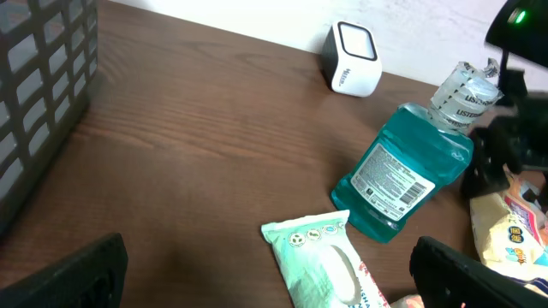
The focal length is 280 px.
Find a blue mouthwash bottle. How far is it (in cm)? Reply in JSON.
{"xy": [417, 156], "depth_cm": 22.7}
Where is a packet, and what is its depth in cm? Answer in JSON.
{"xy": [328, 279], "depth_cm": 20.4}
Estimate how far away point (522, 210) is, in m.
0.30
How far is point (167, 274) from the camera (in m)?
0.21
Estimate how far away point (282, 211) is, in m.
0.28
